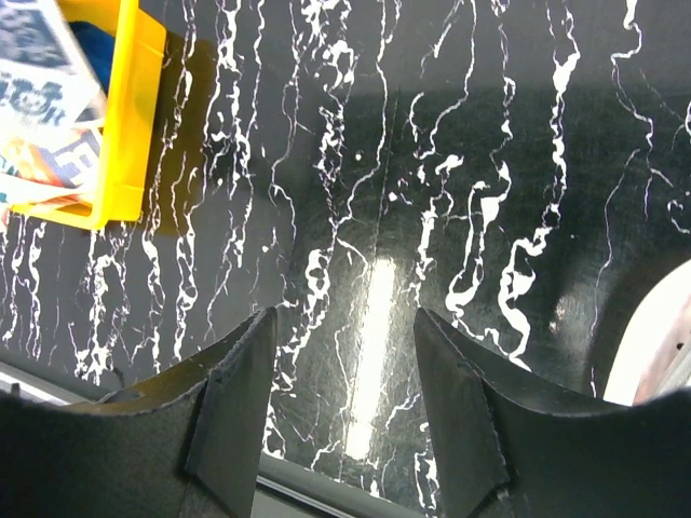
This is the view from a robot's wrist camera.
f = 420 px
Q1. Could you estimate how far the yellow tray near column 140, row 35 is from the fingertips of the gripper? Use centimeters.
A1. 43.5 cm.

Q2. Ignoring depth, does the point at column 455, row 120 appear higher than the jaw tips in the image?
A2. Yes.

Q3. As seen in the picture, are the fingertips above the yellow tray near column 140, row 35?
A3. No.

